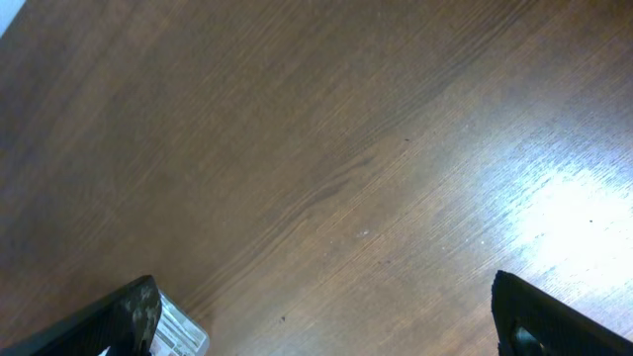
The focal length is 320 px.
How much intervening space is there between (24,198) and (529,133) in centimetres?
62.9

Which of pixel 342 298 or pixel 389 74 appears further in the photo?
pixel 342 298

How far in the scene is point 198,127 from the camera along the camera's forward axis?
1.255 ft

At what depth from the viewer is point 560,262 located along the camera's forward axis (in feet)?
1.201

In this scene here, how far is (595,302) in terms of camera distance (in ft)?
1.211

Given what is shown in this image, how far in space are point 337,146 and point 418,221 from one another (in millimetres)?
128

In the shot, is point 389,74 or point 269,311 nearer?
point 389,74

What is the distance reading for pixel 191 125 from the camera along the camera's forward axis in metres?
0.383

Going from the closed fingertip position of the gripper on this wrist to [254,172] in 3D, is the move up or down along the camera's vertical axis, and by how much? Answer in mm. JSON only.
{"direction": "up", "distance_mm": 40}

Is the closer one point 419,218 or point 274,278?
point 419,218

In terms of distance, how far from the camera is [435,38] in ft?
1.122

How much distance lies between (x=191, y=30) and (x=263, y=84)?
10.4 cm

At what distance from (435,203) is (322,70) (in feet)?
0.650

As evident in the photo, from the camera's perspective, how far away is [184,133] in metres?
0.385

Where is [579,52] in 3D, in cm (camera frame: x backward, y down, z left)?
(-33.0, -12.9, -27.6)

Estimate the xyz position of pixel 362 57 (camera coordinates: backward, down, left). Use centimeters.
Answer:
(-35.2, -13.1, -5.4)

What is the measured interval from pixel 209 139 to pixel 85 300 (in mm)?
289

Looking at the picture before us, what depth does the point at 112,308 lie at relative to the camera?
0.073 m

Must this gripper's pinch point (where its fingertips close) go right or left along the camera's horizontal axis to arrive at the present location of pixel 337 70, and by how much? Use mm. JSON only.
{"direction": "right", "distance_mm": 27}

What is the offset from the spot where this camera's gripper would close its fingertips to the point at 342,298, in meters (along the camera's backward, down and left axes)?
(-0.304, 0.116, -0.036)

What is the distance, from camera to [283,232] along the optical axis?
0.392 meters

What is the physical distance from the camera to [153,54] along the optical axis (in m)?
0.375

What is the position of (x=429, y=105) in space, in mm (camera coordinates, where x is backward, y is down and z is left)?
(-353, -79, -128)

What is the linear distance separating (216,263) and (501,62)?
40.5 centimetres

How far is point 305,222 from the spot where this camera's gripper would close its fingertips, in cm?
29.4
